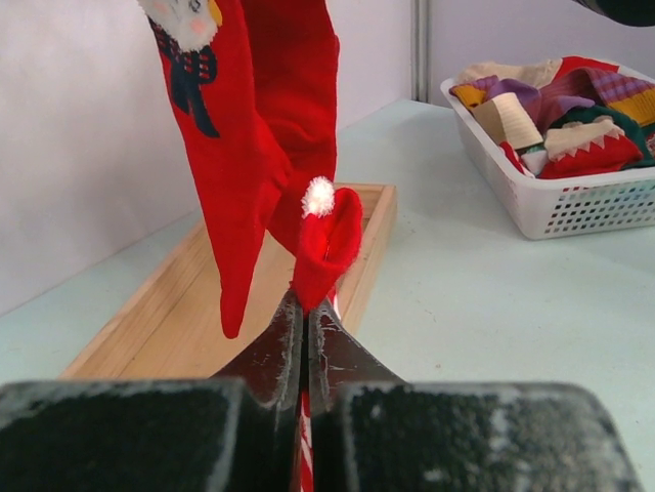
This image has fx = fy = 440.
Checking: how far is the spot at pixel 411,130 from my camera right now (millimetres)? I'd estimate 824 mm.
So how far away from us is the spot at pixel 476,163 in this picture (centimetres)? About 68.0 cm from the camera.
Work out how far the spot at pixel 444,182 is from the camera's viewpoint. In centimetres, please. About 67.1 cm.
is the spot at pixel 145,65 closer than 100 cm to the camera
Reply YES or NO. YES.
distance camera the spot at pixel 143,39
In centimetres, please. 54.2 cm, roughly.
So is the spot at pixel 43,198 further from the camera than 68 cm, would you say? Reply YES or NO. NO.
